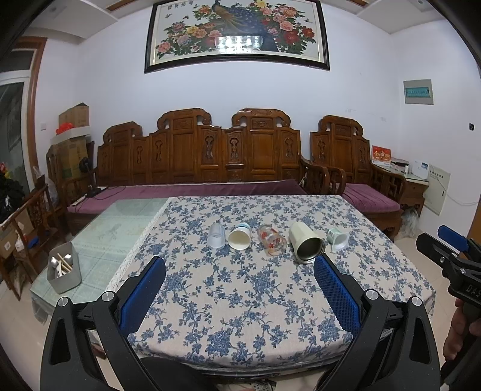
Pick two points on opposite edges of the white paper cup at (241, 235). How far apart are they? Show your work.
Physical size ≈ 6.9 cm
Edge pixels: (228, 235), (250, 236)
Size in the image = sqrt((250 - 228)^2 + (236 - 235)^2) = 22 px
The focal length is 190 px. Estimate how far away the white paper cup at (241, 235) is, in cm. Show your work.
Distance from the camera = focal length * physical size / size in the image = 190 * 6.9 / 22 = 59.6 cm
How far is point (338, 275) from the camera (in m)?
0.086
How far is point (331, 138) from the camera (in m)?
1.535
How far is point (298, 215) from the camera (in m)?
0.787
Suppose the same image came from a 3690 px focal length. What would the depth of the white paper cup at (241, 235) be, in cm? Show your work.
Distance from the camera = focal length * physical size / size in the image = 3690 * 6.9 / 22 = 1157.3 cm
